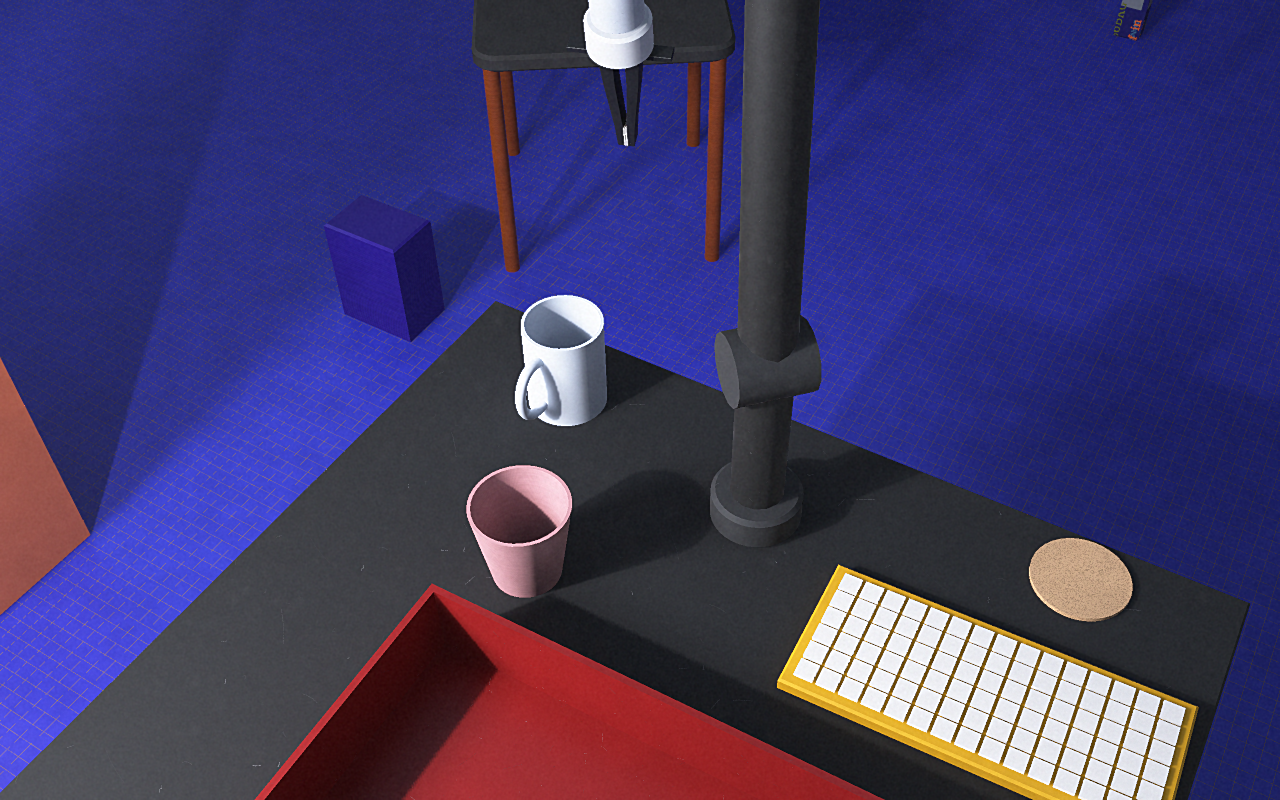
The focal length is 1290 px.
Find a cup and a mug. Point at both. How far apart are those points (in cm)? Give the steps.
Cup: at (520, 519), depth: about 112.6 cm
Mug: at (567, 372), depth: about 119.4 cm
Difference in the image plane: about 13.5 cm
Depth difference = 119.4 - 112.6 = 6.8 cm
Straight-line distance = sqrt(difference in the image plane^2 + depth difference^2) = sqrt(13.5^2 + 6.8^2) = 15.1 cm
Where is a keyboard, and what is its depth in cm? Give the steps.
Location: (986, 697)
Opposite edges: (804, 630), (1179, 778)
Apparent size = sqrt((1179 - 804)^2 + (778 - 630)^2) = 403 px
Physical size: about 30.0 cm
Depth = focal length * physical size / apparent size = 1290 * 30.0 / 403 = 96.0 cm
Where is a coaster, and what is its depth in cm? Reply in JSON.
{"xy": [1080, 579], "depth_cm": 110.5}
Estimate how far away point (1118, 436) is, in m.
2.127
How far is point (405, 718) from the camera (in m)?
1.021
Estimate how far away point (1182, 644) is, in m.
1.063
